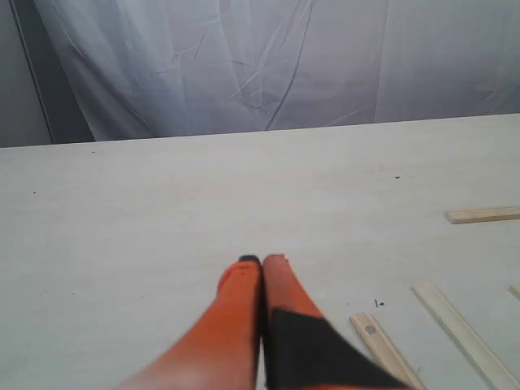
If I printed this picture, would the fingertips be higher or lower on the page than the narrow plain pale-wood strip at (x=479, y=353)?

higher

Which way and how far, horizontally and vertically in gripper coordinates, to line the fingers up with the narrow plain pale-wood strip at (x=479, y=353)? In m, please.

right by 0.168 m, down by 0.164 m

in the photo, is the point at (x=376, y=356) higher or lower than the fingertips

lower

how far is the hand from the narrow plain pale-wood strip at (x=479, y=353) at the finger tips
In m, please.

0.274 m

